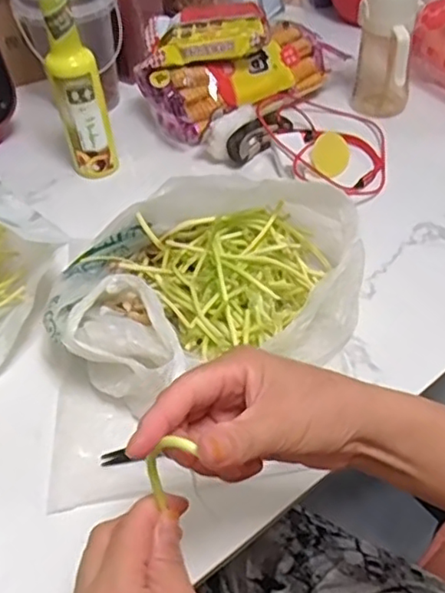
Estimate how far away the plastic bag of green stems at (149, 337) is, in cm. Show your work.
Endpoints: (47, 330), (362, 242)
Actual size ≈ 28.8 cm
Size in pixels = √((362 − 47)² + (330 − 242)²) = 327 px
Focal length ≈ 610 px
Distance = focal length × actual size ÷ size in pixels = 610 × 28.8 ÷ 327 = 53.7 cm
